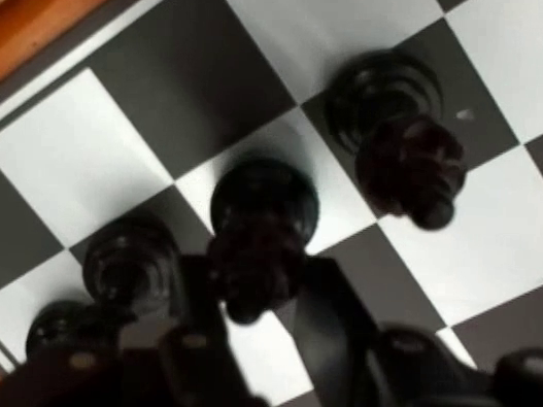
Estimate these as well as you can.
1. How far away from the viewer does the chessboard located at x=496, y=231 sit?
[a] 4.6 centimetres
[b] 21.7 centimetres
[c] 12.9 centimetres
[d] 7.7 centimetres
b
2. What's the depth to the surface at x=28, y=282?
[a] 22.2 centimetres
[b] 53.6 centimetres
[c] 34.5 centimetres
a
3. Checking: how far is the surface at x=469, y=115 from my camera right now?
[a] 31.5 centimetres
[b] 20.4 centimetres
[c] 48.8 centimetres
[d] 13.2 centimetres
b
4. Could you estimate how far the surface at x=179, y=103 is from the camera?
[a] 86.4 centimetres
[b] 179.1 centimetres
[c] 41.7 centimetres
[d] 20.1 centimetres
d
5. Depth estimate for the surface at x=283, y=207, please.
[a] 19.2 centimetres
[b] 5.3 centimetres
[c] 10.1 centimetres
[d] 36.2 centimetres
a
